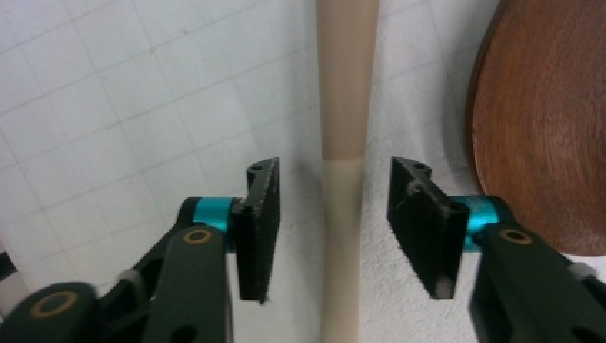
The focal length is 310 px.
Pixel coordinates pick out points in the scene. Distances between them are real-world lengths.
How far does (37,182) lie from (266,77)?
4.12 inches

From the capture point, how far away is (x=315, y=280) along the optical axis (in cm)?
12.8

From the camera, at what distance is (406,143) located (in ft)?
0.372

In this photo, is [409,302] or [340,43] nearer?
[340,43]

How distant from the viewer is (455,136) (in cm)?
11.1

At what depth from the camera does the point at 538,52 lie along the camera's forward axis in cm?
9.0

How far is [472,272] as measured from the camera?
0.106m

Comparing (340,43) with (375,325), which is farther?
(375,325)

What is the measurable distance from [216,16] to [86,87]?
57mm

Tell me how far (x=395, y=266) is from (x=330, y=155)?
2.32 inches

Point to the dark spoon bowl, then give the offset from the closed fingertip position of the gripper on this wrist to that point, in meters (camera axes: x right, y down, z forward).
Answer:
(543, 129), offset (0.064, -0.019, -0.019)

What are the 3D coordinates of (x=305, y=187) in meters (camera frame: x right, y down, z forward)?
(0.001, 0.007, 0.119)

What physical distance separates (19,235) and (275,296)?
113 mm

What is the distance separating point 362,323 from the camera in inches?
5.13

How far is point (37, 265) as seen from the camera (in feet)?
0.444

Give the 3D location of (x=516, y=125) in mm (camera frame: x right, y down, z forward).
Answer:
(65, -14, 94)

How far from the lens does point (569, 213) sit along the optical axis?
0.099 metres

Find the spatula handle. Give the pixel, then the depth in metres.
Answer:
(345, 107), 0.097 metres
